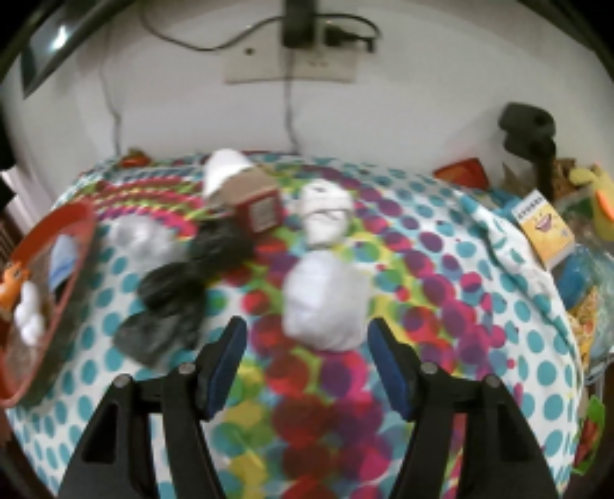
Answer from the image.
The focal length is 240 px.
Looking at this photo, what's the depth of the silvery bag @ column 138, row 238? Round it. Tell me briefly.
About 15 centimeters.

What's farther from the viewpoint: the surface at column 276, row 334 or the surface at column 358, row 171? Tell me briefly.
It's the surface at column 358, row 171.

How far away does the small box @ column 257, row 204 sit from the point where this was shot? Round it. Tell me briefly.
Its depth is about 19 centimeters.

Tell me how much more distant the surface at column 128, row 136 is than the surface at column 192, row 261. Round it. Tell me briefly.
That's about 14 centimeters.

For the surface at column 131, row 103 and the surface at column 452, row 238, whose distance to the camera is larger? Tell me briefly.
My answer is the surface at column 131, row 103.

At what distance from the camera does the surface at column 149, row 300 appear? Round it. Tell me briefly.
Estimated at 13 centimeters.

